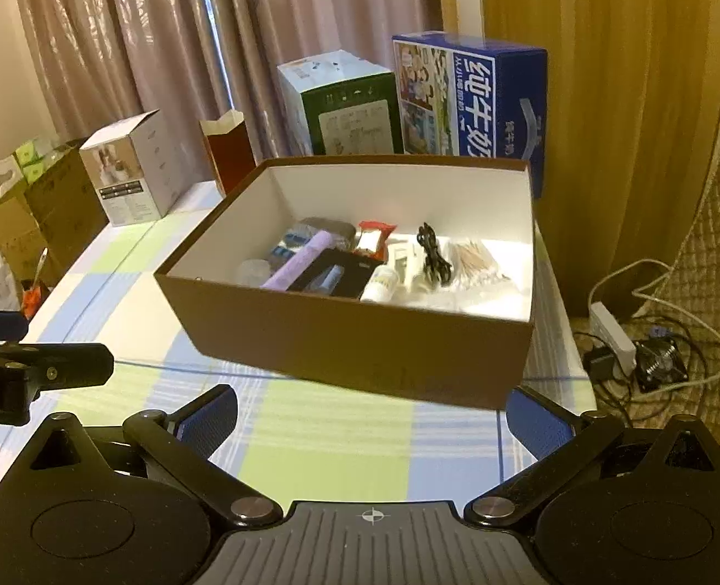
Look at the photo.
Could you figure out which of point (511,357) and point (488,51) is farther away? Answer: It's point (488,51).
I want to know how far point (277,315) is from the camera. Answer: It's roughly 33.6 centimeters from the lens.
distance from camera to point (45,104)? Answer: Approximately 142.7 centimeters.
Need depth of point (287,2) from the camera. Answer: I'd say 118.5 centimeters.
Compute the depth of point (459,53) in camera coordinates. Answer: That's 46.5 centimeters.
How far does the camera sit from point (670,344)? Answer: The depth is 65.1 centimeters.
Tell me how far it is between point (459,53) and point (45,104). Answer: Best guess: 202.9 centimeters.
